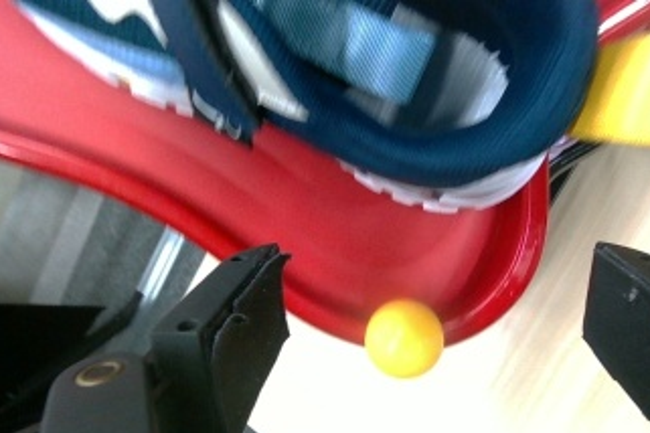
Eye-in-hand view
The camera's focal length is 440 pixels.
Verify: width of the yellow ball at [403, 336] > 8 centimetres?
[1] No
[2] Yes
[1] No
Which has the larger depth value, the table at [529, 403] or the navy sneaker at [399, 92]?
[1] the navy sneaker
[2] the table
[2] the table
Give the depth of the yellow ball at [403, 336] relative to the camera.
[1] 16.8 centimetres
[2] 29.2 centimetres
[1] 16.8 centimetres
